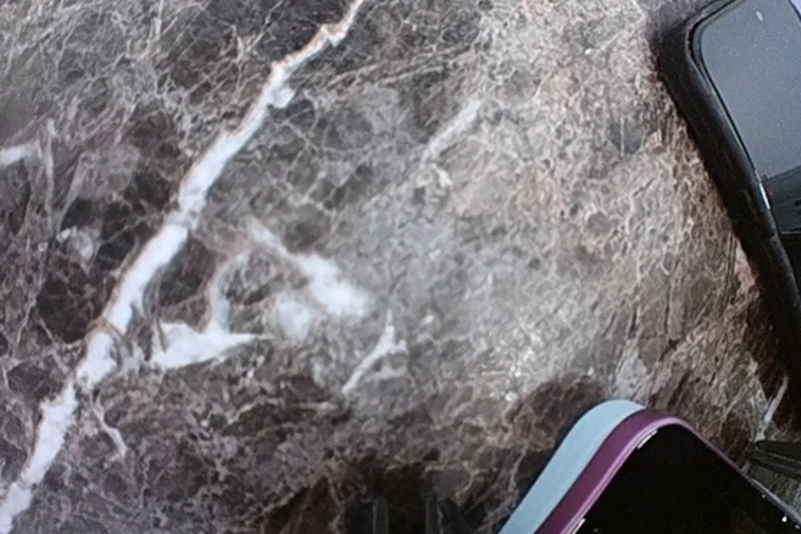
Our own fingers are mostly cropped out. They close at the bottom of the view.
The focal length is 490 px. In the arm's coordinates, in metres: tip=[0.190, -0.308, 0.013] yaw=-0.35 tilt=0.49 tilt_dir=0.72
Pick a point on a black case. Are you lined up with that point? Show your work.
Black case: at (693, 88)
Going straight down, the gripper lands at: (403, 512)
Offset right in the picture ≈ 0.074 m
Offset up in the picture ≈ 0.095 m
Picture right, in the arm's axes = (cos(yaw), sin(yaw)) = (cos(-0.35), sin(-0.35)) = (0.939, -0.343)
Picture up, in the arm's axes = (-sin(yaw), cos(yaw)) = (0.343, 0.939)
Move = offset right · picture right + offset up · picture up = 0.074 · (0.939, -0.343) + 0.095 · (0.343, 0.939) = (0.102, 0.064) m
New position = tip + move = (0.190, -0.308) + (0.102, 0.064) = (0.292, -0.244) m
Length of the move = √(0.102² + 0.064²) = 0.120 m
Lined up (within 0.02 m)? 0.120 ≥ 0.02, so no
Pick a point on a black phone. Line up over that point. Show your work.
Black phone: at (745, 74)
Going straight down, the gripper lands at: (403, 512)
Offset right in the picture ≈ 0.094 m
Offset up in the picture ≈ 0.102 m
Picture right, in the arm's axes = (cos(yaw), sin(yaw)) = (cos(-0.35), sin(-0.35)) = (0.939, -0.343)
Picture up, in the arm's axes = (-sin(yaw), cos(yaw)) = (0.343, 0.939)
Move = offset right · picture right + offset up · picture up = 0.094 · (0.939, -0.343) + 0.102 · (0.343, 0.939) = (0.123, 0.064) m
New position = tip + move = (0.190, -0.308) + (0.123, 0.064) = (0.313, -0.244) m
Length of the move = √(0.123² + 0.064²) = 0.139 m
Lined up to begin with (within 0.02 m)? 0.139 ≥ 0.02, so no
